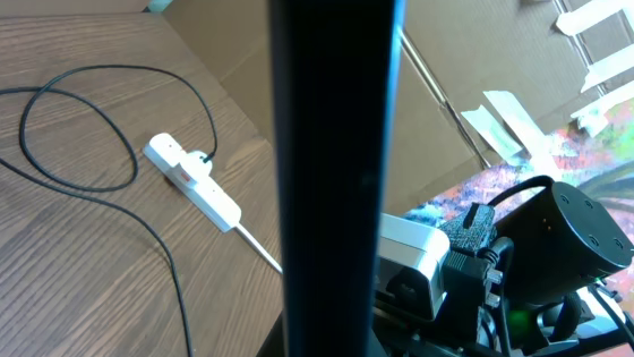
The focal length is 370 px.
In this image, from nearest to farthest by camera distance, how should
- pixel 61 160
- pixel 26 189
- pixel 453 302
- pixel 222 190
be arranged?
pixel 453 302 < pixel 26 189 < pixel 61 160 < pixel 222 190

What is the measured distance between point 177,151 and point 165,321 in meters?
0.289

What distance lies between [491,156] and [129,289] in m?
0.866

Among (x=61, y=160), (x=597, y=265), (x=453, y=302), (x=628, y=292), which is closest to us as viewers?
(x=453, y=302)

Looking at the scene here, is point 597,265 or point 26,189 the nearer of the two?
point 597,265

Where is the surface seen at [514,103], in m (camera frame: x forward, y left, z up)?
(0.887, -0.483, 0.182)

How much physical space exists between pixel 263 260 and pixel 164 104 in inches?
14.23

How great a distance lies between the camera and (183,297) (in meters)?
0.529

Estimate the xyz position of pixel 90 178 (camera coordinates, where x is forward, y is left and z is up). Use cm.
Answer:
(51.3, 31.3, 0.0)

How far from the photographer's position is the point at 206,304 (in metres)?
0.554

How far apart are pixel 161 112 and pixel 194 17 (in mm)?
336

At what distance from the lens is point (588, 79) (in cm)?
84.6

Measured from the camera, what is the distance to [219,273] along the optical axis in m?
0.608

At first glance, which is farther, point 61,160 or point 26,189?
point 61,160

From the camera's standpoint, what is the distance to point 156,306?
489mm

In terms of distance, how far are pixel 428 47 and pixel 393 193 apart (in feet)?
1.270

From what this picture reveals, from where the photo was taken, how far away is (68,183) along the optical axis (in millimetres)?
484

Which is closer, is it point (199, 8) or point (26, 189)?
point (26, 189)

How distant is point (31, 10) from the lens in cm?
58.6

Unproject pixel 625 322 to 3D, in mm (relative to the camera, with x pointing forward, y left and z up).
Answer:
(245, -215, -100)

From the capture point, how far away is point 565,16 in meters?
0.801

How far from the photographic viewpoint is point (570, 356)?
250mm

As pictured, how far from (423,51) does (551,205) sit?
757 mm
